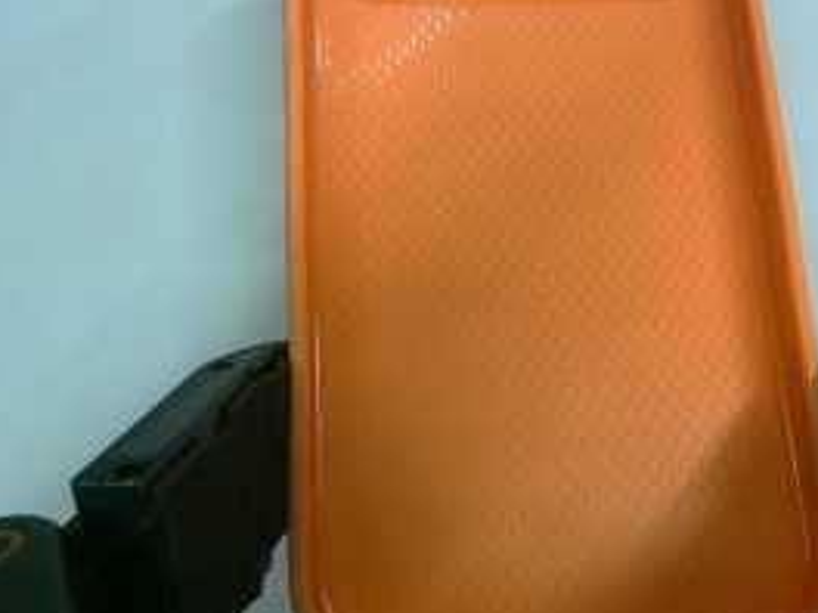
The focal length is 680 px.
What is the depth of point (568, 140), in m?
0.100
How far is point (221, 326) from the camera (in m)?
0.139
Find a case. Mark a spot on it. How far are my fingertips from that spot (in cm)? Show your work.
Where the fingertips would meet: pixel (550, 407), depth ~ 11.4 cm
Case: pixel (556, 329), depth ~ 9.5 cm
Ahead = object depth - fingertip depth = 9.5 - 11.4 = -1.9 cm
Right of the fingertips ~ -0.1 cm
Down from the fingertips ~ -1.2 cm
Distance = sqrt(ahead**2 + right**2 + down**2) = sqrt((-1.9)**2 + (-0.1)**2 + (-1.2)**2) = 2.2 cm
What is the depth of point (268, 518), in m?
0.081
